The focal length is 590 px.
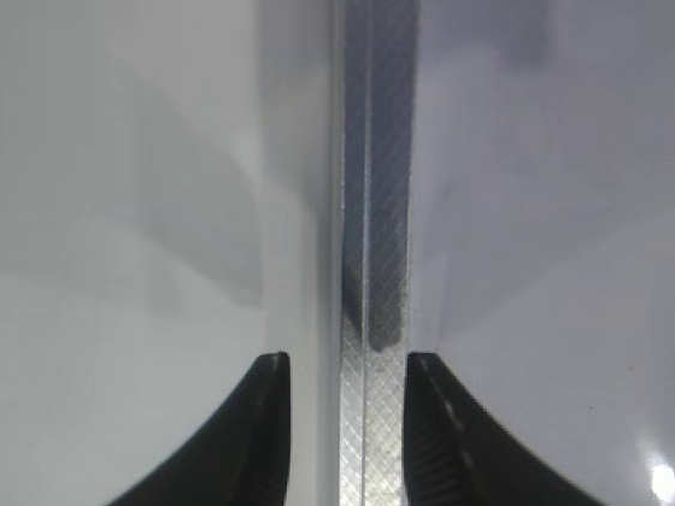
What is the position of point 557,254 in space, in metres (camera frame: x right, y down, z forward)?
(0.058, 0.000, 0.157)

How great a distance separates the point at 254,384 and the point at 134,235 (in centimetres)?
5.8

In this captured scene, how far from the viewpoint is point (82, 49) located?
129mm

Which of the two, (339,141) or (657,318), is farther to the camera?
(657,318)

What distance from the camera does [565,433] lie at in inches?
6.73

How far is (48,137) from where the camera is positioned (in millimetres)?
132

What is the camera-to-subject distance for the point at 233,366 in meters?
0.152

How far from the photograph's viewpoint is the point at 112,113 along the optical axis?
0.133 metres

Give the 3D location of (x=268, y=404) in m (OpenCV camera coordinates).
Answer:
(-0.011, 0.024, 0.095)

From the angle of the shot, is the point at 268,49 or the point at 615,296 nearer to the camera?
the point at 268,49

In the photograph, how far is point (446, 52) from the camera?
0.140m

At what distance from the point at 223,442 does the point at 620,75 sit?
129 millimetres

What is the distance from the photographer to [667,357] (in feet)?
0.562

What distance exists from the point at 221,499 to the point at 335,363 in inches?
3.40

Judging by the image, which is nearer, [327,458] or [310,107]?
[310,107]

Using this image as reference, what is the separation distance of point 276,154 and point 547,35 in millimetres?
71

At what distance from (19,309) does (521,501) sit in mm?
119

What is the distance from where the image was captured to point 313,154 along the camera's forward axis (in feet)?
0.469

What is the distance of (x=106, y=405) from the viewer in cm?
14.9

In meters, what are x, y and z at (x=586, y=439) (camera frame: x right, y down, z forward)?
(0.071, 0.053, 0.173)

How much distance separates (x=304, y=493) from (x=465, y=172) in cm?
9.6
